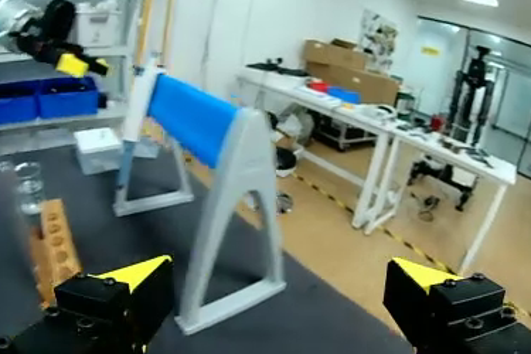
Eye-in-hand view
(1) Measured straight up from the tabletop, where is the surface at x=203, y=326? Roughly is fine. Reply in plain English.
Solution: Its height is 0 centimetres.
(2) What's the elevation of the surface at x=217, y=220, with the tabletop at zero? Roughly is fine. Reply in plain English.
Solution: It's 16 centimetres up.
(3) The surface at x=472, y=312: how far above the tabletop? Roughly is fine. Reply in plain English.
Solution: Its height is 28 centimetres.
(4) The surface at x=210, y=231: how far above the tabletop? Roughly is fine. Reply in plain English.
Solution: Its height is 15 centimetres.
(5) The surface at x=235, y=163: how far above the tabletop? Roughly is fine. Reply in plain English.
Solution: Its height is 22 centimetres.
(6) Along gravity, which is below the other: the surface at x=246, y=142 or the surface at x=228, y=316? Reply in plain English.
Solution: It's the surface at x=228, y=316.
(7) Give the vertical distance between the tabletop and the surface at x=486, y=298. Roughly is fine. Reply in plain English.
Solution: It's 28 centimetres up.
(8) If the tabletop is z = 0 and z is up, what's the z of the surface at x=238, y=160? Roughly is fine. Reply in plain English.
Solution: Its height is 22 centimetres.
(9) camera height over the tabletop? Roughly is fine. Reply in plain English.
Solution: The camera is at 33 centimetres.
